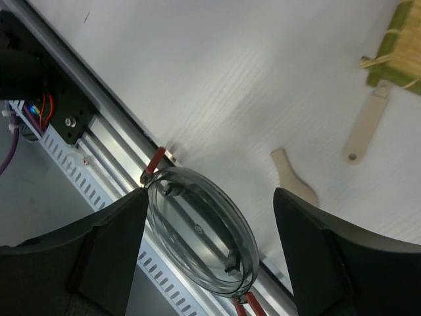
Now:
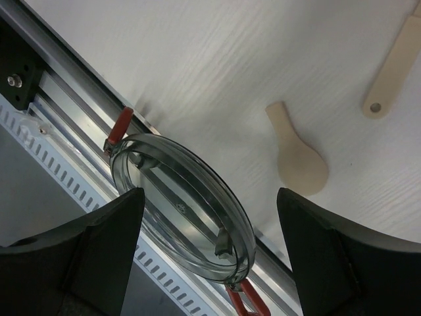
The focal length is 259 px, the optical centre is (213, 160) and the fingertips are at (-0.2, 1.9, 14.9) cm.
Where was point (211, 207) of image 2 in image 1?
[227, 227]
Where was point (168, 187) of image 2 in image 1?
[187, 213]
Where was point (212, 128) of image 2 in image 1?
[227, 166]
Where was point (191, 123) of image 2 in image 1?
[210, 161]
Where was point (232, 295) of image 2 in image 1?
[238, 308]
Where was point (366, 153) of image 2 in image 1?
[347, 191]
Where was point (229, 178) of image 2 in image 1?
[241, 206]
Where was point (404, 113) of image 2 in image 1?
[373, 162]
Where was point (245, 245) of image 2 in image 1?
[251, 260]
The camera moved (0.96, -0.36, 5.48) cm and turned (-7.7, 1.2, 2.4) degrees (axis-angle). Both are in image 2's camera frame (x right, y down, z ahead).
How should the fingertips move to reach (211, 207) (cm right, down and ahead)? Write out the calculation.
Same point in image 1: (227, 227)
Lens distortion: small
With the camera's turn undone = (227, 227) rotated by (7.7, -1.2, -2.4) degrees = (223, 190)
Parallax in y = 190 − 207 = -17 px
Pixels from centre = 190 − 160 = 30 px
Depth = (focal length × move down − pixels from centre × move ahead) / parallax = (259 × (-0.36) − 30 × 5.48) / (-17) = (-93.24 − 164.4) / (-17) = -257.64 / (-17) = 15.2 cm
Right of the camera = (x − centre x) × depth / focal length = (211 − 213) × 15.2 / 259 = -0.1 cm
Down from the camera = (y − centre y) × depth / focal length = (207 − 160) × 15.2 / 259 = 2.8 cm
From the fingertips = (right, down, depth) − fingertips = (-0.1, 2.8, 15.2) − (-0.2, 1.9, 14.9) = (0.1, 0.9, 0.3) cm
Between the fingers? yes
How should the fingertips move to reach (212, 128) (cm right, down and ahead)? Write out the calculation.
Same point in image 1: (227, 166)
Lens distortion: small
With the camera's turn undone = (227, 166) rotated by (7.7, -1.2, -2.4) degrees = (221, 131)
Parallax in x = 221 − 212 = 9 px, too small to triangulate
Estimated depth ≈ 21.1 cm
Right of the camera = (x − centre x) × depth / focal length = (212 − 213) × 21.1 / 259 = -0.1 cm
Down from the camera = (y − centre y) × depth / focal length = (128 − 160) × 21.1 / 259 = -2.6 cm
From the fingertips = (right, down, depth) − fingertips = (-0.1, -2.6, 21.1) − (-0.2, 1.9, 14.9) = (0.1, -4.5, 6.2) cm
Between the fingers? no
